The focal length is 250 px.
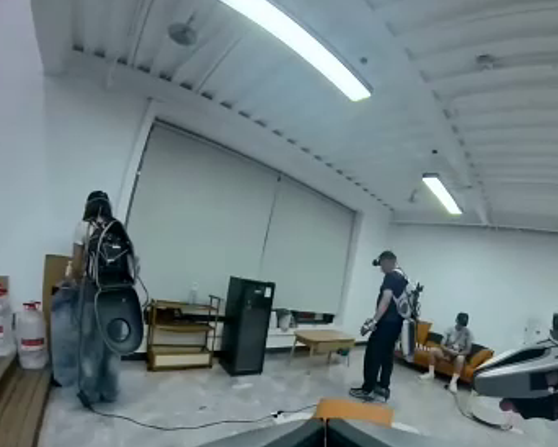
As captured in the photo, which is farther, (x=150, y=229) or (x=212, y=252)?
(x=212, y=252)

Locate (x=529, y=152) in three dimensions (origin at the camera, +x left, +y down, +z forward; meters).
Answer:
(-2.472, -0.961, 1.868)

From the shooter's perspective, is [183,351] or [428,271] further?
[428,271]

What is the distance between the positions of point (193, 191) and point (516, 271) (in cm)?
477.4

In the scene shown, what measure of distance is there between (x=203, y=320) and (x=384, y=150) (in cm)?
303.1

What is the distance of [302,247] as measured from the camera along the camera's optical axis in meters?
3.748

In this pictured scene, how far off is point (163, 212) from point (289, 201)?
5.588ft

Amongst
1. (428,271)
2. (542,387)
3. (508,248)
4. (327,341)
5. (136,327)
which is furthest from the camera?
(428,271)

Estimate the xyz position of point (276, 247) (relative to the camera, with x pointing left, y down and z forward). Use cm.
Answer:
(3.9, 32.4, 349.1)

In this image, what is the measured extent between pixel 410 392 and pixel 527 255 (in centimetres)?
297.6

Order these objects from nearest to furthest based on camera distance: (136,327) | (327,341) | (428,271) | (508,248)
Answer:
(136,327) → (327,341) → (508,248) → (428,271)

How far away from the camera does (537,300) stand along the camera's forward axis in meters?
2.380

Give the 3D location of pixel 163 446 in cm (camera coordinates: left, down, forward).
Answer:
(78.0, 125.6, 105.8)

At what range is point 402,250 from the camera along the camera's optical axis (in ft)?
14.747

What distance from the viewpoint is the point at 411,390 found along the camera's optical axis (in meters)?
2.270

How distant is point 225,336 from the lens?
252.2 centimetres

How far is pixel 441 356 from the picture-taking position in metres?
2.735

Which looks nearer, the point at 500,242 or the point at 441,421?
the point at 441,421

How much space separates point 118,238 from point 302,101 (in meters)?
2.089

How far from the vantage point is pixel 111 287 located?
1.438 meters

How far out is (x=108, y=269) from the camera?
1.480 meters

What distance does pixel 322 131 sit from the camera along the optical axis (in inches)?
118.95

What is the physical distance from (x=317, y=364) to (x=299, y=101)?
3.178 m
